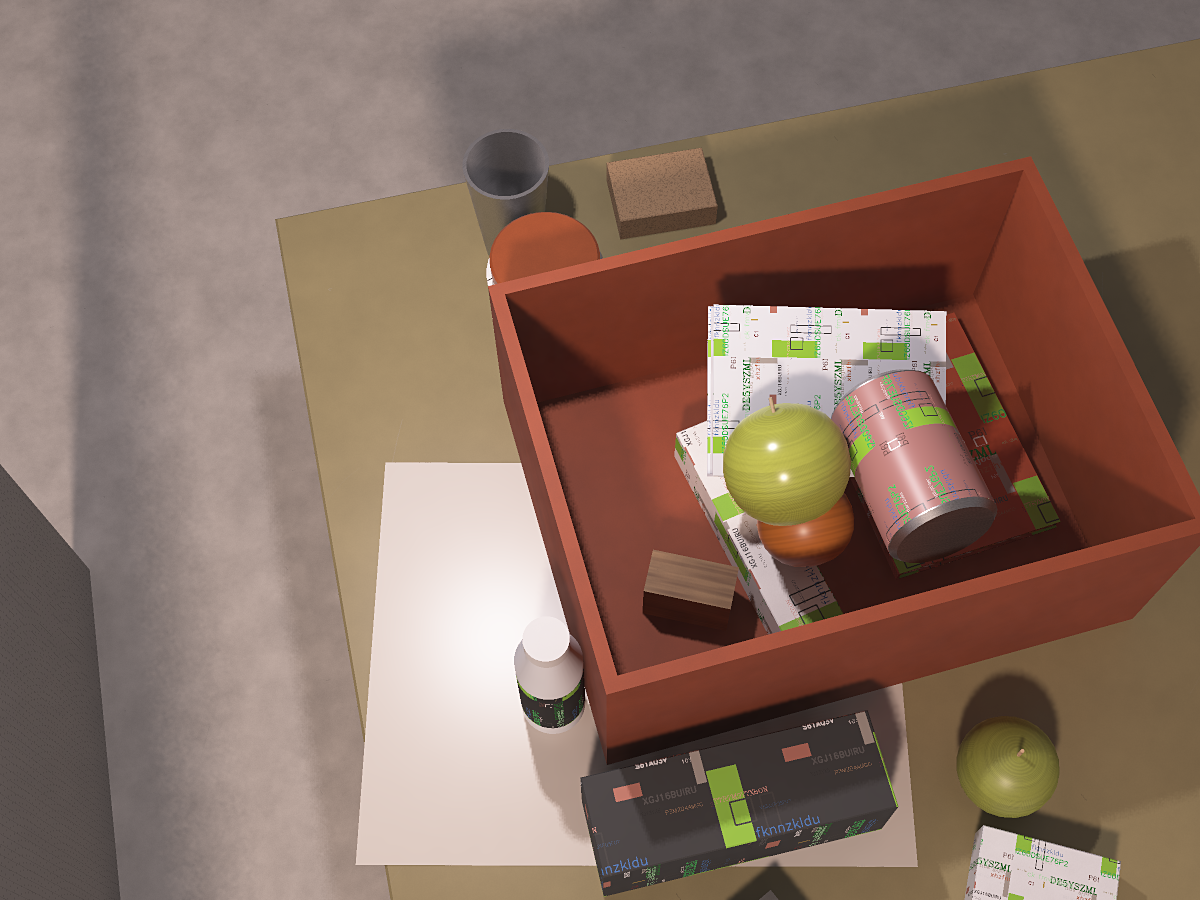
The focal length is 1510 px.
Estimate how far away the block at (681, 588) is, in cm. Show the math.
True size ≈ 6.2 cm
Edges: (646, 581), (732, 599)
Size in pixels = sqrt((732 - 646)^2 + (599 - 581)^2) = 88 px
Distance from the camera = focal length * true size / size in pixels = 1510 * 6.2 / 88 = 106.4 cm
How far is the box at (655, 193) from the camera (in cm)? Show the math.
True size ≈ 8.4 cm
Edges: (611, 201), (711, 185)
Size in pixels = sqrt((711 - 611)^2 + (201 - 185)^2) = 101 px
Distance from the camera = focal length * true size / size in pixels = 1510 * 8.4 / 101 = 125.6 cm
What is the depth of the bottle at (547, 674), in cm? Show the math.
True size ≈ 4.4 cm
Edges: (516, 678), (583, 671)
Size in pixels = sqrt((583 - 516)^2 + (678 - 671)^2) = 67 px
Distance from the camera = focal length * true size / size in pixels = 1510 * 4.4 / 67 = 99.2 cm
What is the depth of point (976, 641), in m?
1.040
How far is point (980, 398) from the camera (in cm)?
117.1
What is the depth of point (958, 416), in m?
1.164
